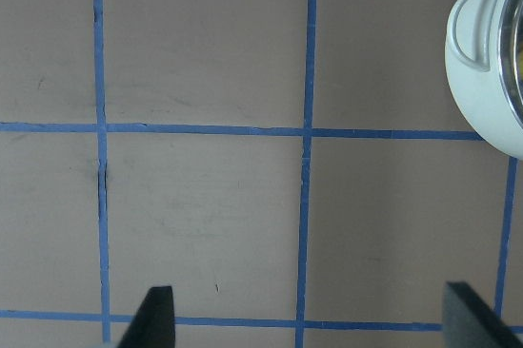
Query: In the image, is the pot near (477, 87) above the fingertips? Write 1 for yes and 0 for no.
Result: 1
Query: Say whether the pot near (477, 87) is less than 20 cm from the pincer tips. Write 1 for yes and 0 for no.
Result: 0
